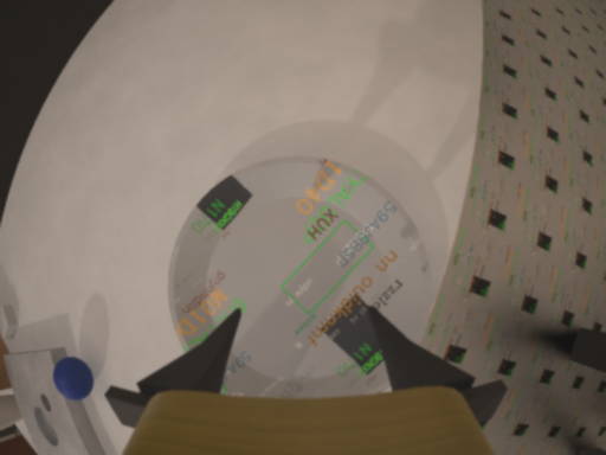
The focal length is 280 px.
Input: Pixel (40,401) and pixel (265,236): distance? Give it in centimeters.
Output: ~34.0 centimeters
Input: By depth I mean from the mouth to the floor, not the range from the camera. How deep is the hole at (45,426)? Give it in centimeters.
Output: ~1.1 centimeters
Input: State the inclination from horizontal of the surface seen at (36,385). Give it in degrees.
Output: ~0 deg
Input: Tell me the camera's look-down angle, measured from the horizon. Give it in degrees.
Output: ~78 deg
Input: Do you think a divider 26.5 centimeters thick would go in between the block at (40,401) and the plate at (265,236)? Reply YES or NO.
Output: NO
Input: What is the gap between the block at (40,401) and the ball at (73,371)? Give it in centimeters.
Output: ~1.2 centimeters
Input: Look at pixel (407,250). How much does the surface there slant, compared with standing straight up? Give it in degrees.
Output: ~56 deg
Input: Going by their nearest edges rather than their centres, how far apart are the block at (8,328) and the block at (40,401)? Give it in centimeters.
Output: ~2.1 centimeters
